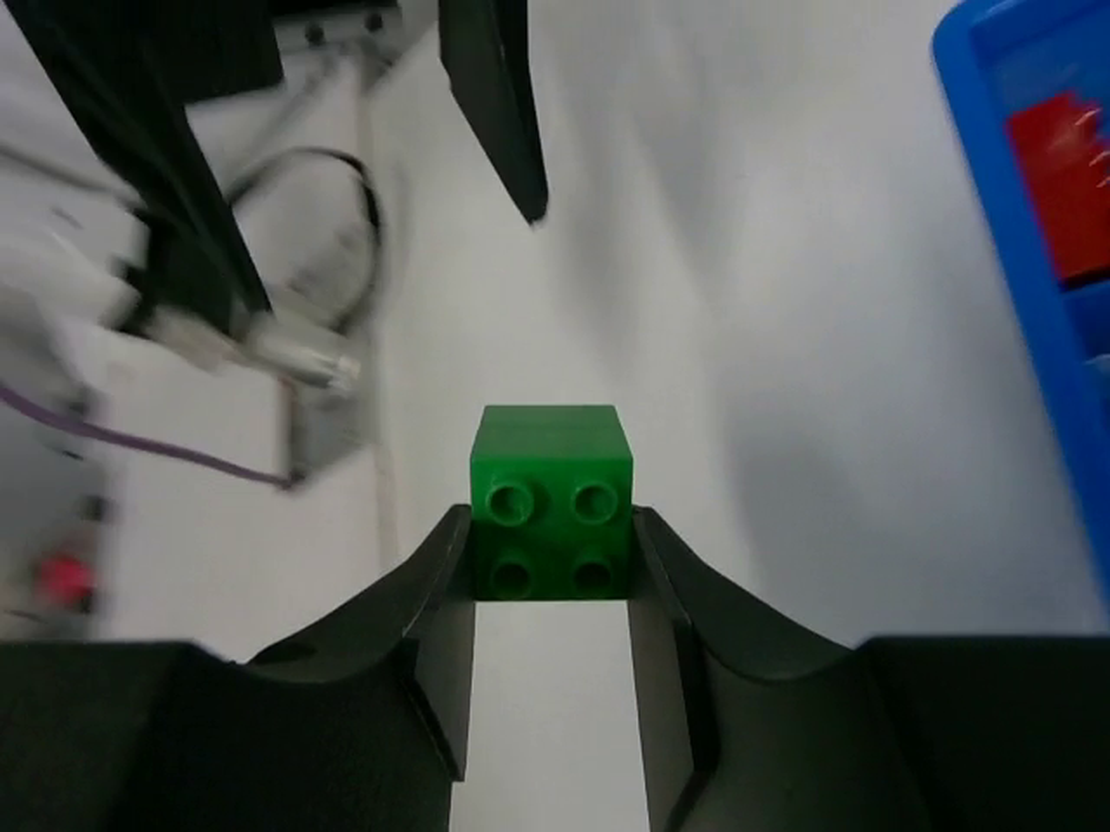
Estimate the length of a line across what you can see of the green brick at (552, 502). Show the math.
Real span ≈ 3.0 cm
Endpoints: (472, 502), (630, 502)
Apparent span = 630 − 472 = 158 px
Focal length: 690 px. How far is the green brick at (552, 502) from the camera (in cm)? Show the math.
Distance = focal length × real span ÷ apparent span = 690 × 3.0 ÷ 158 = 13.1 cm
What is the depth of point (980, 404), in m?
0.25
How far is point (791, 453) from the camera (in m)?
0.29
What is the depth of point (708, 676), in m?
0.07
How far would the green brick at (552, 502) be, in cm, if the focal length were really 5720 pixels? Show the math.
Distance = focal length × real span ÷ apparent span = 5720 × 3.0 ÷ 158 = 108.6 cm
